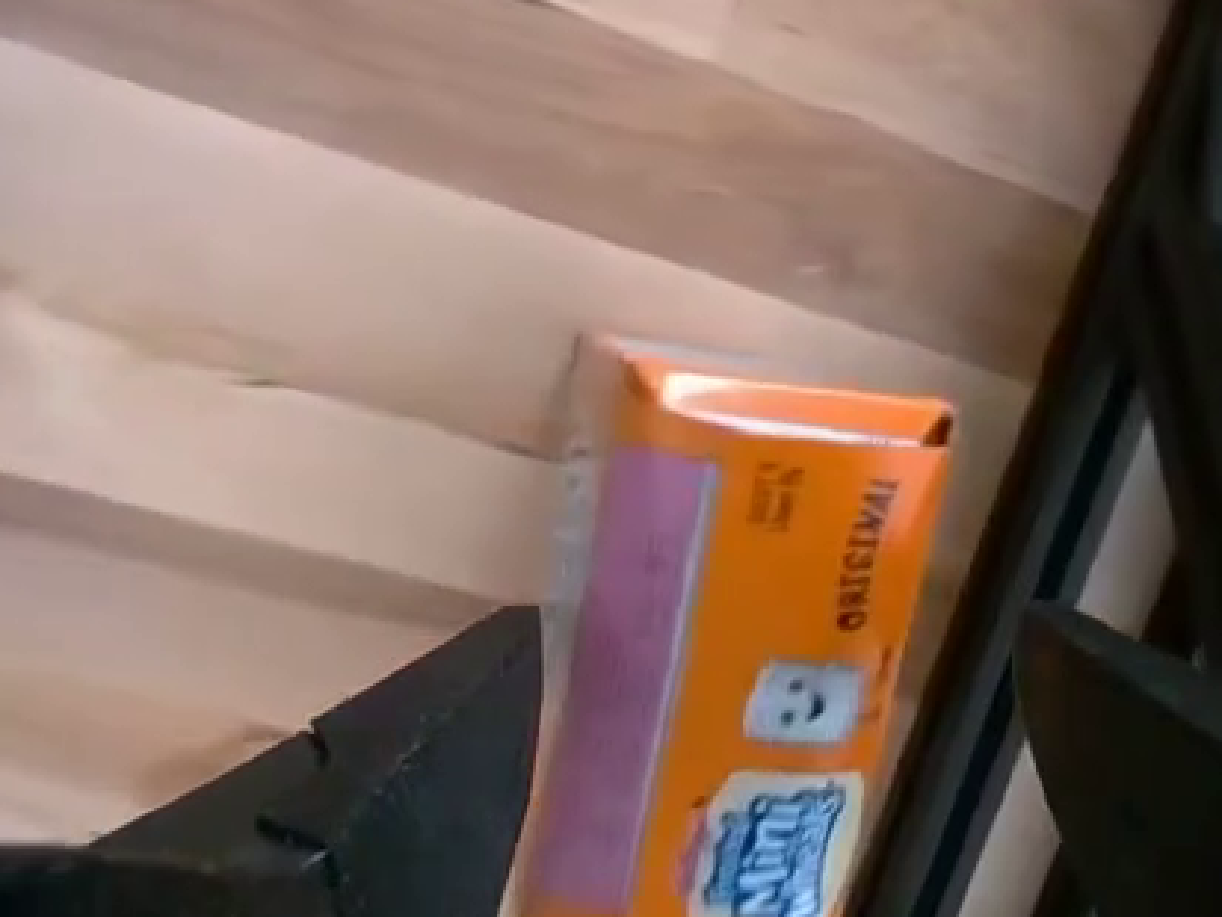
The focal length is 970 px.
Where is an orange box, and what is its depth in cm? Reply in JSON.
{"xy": [770, 480], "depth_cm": 10.9}
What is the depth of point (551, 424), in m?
0.229
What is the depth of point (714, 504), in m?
0.108
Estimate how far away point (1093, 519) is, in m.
0.237
